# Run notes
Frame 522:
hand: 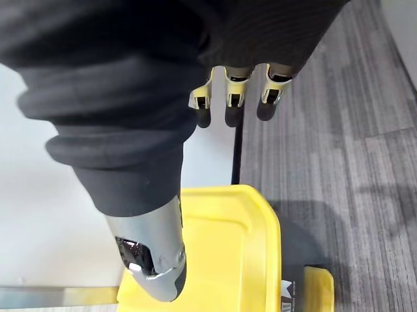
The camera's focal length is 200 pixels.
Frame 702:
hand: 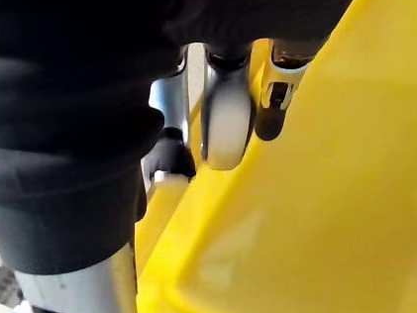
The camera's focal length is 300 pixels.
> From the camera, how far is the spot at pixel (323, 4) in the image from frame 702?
The depth is 7.0 cm.
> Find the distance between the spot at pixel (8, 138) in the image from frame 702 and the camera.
Depth: 4.4 cm.
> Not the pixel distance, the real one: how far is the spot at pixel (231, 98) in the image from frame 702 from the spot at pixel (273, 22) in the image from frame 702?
Roughly 3.8 cm.
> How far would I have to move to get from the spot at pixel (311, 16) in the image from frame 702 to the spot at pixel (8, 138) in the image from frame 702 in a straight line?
Looks like 6.7 cm.
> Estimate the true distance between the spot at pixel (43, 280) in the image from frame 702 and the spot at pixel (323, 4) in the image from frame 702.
About 8.2 cm, straight-line.
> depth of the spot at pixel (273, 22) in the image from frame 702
7.1 cm, roughly.
